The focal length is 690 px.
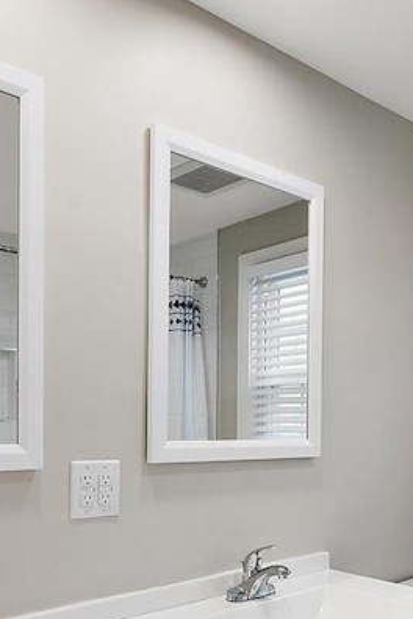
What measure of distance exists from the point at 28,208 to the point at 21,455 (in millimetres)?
508

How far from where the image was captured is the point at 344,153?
7.64 ft

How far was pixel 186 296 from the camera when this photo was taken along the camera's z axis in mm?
1751

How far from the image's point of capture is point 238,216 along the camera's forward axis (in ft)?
6.36

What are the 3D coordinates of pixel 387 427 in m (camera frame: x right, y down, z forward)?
(0.62, 0.42, 2.35)

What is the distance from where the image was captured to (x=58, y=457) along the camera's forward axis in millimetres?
1441

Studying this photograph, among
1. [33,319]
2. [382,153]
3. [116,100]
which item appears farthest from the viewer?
[382,153]

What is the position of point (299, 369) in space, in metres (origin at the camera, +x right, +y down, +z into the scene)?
(0.27, 0.19, 2.02)

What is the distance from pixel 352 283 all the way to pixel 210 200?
2.14ft

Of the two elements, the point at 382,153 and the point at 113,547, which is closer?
the point at 113,547

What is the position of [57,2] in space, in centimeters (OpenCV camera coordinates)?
(-32, -64, 161)

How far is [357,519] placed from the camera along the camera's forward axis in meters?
2.17

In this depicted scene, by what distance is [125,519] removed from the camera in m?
1.53

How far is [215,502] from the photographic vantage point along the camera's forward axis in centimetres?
174

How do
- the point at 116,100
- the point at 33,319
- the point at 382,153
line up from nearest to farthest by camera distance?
the point at 33,319
the point at 116,100
the point at 382,153

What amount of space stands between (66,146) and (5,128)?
5.6 inches

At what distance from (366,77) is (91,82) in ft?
3.39

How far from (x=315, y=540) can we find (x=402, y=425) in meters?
0.62

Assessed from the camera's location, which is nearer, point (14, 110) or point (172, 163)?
point (14, 110)

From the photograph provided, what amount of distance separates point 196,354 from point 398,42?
1.09 m

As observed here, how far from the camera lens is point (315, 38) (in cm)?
210

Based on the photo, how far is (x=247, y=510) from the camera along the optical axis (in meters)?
1.82

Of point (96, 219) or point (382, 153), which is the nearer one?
point (96, 219)
